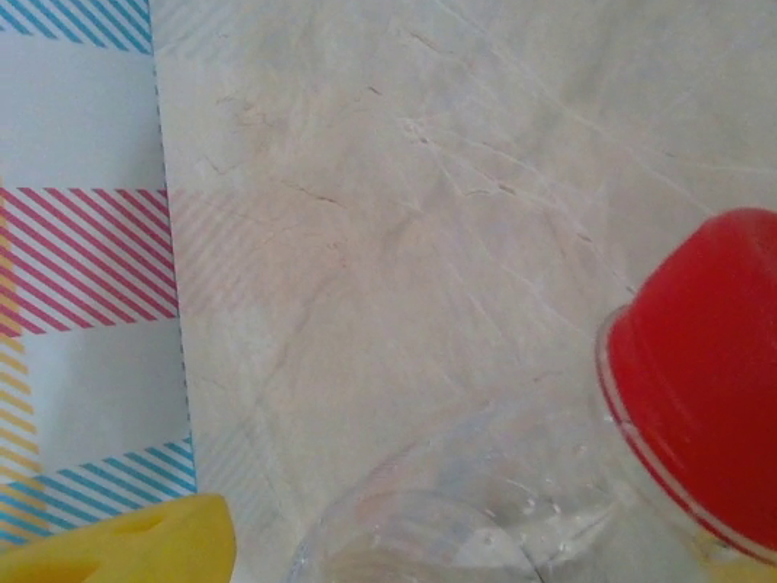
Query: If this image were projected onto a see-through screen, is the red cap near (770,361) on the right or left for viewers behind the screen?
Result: left
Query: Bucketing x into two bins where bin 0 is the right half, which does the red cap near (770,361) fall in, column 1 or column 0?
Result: column 0
